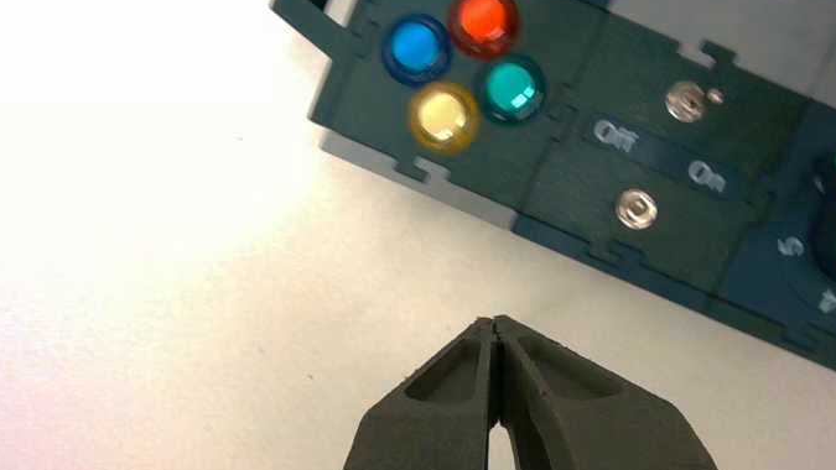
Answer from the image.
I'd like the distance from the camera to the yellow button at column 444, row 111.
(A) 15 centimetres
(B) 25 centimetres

(B)

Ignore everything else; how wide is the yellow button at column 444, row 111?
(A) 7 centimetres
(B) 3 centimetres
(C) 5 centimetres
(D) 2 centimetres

(B)

